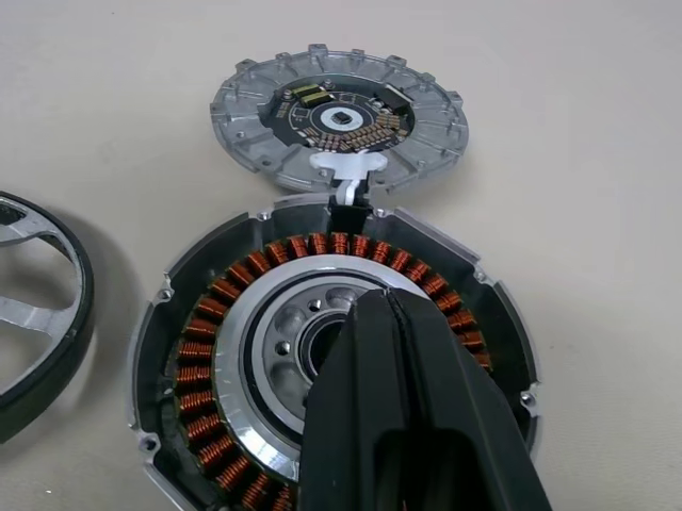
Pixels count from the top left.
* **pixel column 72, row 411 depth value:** 0.105 meters
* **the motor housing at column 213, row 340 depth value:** 0.101 meters
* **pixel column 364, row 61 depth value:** 0.178 meters
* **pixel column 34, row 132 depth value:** 0.158 meters
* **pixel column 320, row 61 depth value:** 0.173 meters
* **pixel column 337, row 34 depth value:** 0.225 meters
